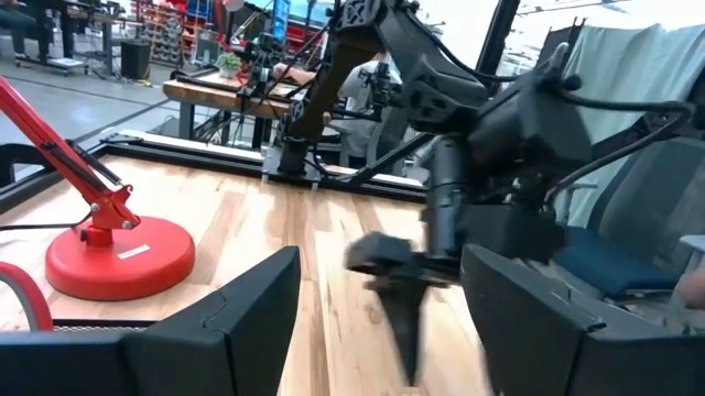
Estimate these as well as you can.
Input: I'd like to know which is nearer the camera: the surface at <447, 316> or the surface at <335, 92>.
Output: surface at <447, 316>
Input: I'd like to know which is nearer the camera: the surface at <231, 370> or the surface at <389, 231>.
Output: surface at <231, 370>
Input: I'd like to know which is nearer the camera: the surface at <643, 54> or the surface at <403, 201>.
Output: surface at <403, 201>
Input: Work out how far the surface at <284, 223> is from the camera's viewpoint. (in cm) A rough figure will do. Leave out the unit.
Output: 62
